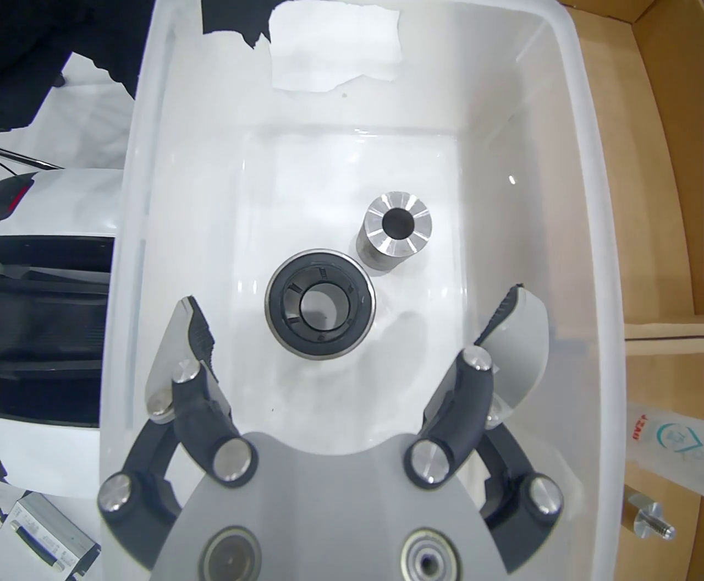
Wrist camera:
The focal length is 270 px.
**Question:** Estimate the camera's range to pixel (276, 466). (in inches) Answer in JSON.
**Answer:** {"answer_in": 2.2}

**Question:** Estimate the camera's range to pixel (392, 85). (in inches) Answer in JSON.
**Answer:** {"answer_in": 6.5}

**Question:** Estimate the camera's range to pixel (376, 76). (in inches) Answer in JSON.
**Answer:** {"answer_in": 6.2}

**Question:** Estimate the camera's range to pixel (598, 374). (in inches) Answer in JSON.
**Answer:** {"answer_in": 3.8}

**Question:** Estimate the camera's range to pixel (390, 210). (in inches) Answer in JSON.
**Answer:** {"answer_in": 5.8}

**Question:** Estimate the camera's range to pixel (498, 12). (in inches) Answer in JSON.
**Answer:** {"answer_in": 4.6}

